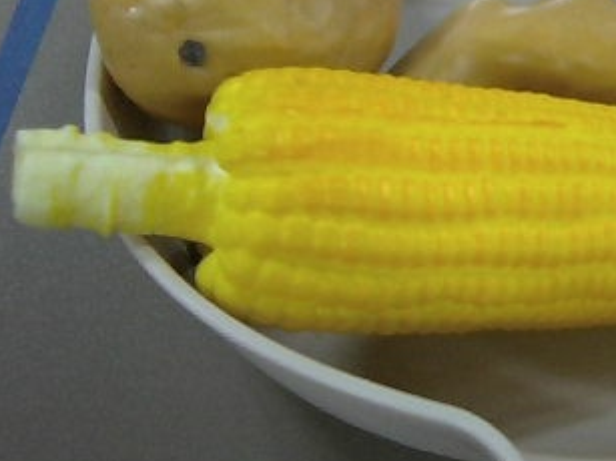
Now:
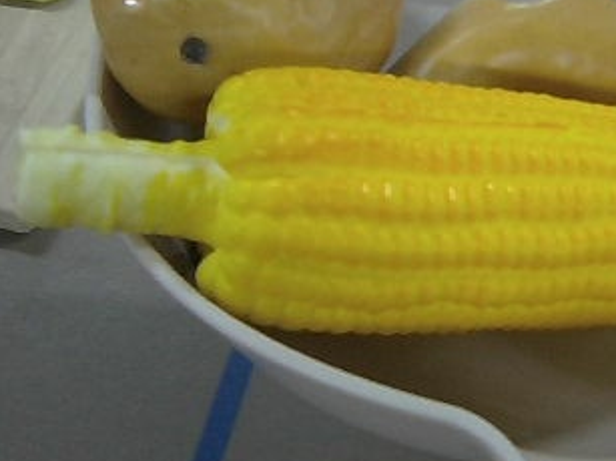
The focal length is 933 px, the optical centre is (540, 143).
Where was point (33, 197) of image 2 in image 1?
moved
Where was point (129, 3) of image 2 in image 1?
moved
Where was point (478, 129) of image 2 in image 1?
moved
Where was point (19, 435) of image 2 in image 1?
out of view
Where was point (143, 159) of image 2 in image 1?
moved
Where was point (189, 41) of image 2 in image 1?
moved
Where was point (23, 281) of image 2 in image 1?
out of view
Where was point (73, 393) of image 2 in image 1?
out of view
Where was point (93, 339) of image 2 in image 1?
out of view
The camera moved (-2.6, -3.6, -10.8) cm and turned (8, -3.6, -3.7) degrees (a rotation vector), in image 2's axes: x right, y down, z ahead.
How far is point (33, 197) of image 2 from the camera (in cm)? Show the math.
Match in image 1: it moved, so can't triangulate
Depth by eye ≈ 16.3 cm
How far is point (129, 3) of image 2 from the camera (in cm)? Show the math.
Match in image 1: it moved, so can't triangulate
Depth by eye ≈ 19.1 cm
